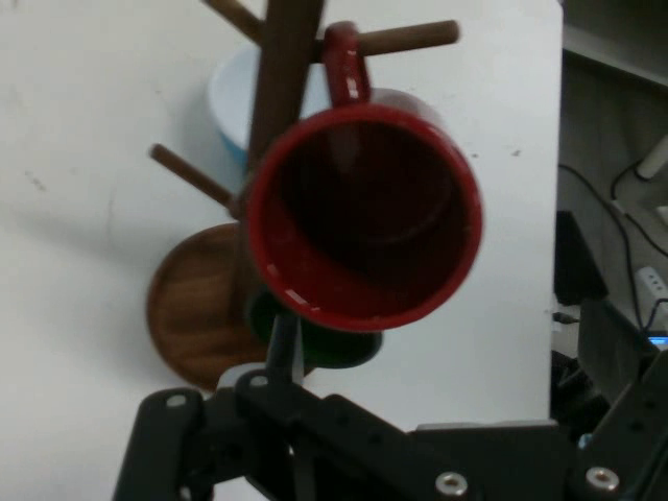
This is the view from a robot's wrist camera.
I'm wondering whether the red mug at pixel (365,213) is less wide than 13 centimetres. Yep
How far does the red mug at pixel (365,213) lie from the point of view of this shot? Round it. 35 centimetres
